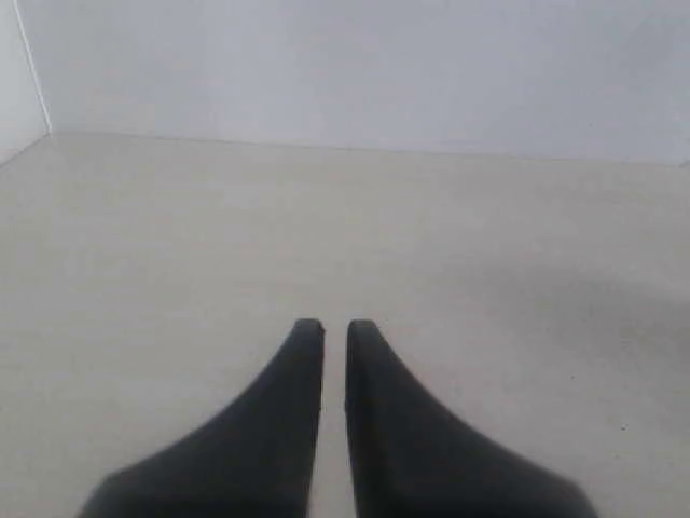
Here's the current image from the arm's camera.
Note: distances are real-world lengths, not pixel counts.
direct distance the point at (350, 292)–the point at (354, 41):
0.317 metres
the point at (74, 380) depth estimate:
0.352 metres
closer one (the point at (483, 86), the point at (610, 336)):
the point at (610, 336)
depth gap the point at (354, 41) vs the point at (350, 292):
0.171 metres
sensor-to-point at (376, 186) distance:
0.597 metres
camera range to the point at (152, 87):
0.662 metres
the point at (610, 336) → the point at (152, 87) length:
0.570 metres
